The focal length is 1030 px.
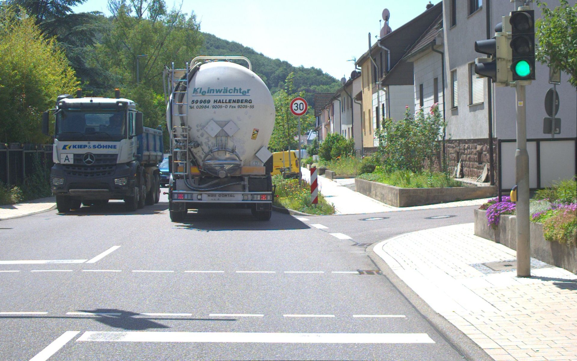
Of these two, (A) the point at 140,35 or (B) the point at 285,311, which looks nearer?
(B) the point at 285,311

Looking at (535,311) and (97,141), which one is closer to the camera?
(535,311)

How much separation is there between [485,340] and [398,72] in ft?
151

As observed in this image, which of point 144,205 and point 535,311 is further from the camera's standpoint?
point 144,205

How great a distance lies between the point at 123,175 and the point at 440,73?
14.7 m

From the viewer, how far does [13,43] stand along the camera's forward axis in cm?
3741

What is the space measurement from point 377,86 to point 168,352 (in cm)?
5870

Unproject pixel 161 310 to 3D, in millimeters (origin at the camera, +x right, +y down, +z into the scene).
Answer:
(-1269, 1352, 10464)

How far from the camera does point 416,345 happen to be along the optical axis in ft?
28.5

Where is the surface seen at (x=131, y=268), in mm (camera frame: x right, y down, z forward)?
(-2184, 1284, 14523)

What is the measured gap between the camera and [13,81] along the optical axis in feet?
119

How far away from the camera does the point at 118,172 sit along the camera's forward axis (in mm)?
30485

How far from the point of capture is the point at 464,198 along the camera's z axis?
28329 millimetres

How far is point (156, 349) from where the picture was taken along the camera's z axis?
8.31 meters

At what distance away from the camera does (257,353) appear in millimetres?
8148

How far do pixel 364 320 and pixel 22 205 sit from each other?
23927mm

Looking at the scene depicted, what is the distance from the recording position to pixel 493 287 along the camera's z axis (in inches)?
469

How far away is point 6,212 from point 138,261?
15.0 meters

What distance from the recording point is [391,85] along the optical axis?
177ft

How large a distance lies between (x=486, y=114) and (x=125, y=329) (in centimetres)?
2288

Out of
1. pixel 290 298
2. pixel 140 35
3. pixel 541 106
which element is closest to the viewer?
pixel 290 298

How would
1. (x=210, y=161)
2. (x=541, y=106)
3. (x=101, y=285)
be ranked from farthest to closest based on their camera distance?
(x=541, y=106)
(x=210, y=161)
(x=101, y=285)

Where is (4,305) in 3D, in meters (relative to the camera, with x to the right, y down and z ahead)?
(-2.99, 1.35, 10.90)
